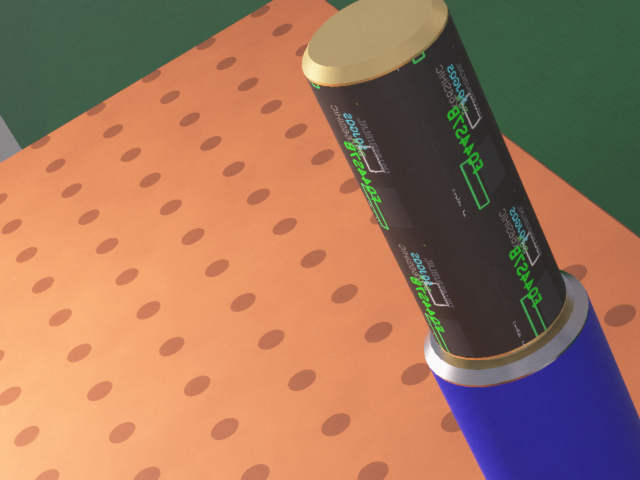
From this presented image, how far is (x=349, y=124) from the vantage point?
56.1cm

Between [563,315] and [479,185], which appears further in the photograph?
[563,315]

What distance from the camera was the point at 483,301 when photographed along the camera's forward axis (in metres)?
0.596

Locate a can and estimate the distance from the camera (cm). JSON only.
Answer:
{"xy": [436, 174], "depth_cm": 56.6}

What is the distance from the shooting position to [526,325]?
1.985 ft

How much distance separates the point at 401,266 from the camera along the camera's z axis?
0.605 m

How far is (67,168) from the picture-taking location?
4.736 feet

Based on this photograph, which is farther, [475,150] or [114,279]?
[114,279]

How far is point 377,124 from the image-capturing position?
21.85 inches

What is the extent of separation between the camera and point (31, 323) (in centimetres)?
126.5

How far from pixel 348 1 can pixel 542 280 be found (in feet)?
8.521

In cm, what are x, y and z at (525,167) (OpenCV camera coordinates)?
(14.2, -5.0, 115.9)

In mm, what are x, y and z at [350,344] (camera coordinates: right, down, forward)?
(20, 67, 1081)

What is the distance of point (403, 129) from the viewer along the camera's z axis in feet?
1.822

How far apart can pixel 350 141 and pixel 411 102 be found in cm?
2.8

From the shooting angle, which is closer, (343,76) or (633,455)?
(343,76)

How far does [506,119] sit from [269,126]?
1.299 m

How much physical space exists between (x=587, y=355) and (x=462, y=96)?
0.396 ft
